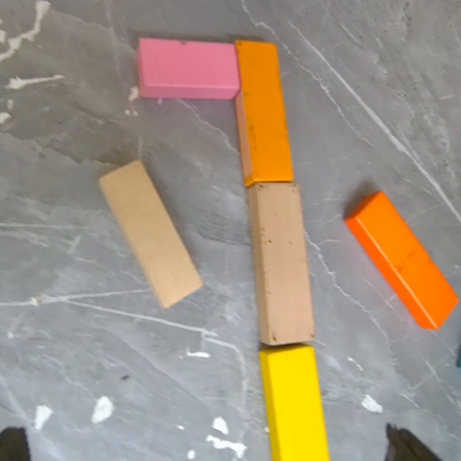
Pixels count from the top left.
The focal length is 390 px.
Using depth, how far is the tan block at (281, 263) from the yellow block at (298, 439), in inches? It comes to 3.6 inches.
Using depth, how far is the pink block at (188, 68) from the orange block at (266, 112), in inches? It comes to 2.1 inches.
Length of the pink block at (188, 68), in inches? Roughly 2.4 inches.
What's the distance to the orange block at (266, 112) from the camera position, in inches? Close to 9.6 inches.
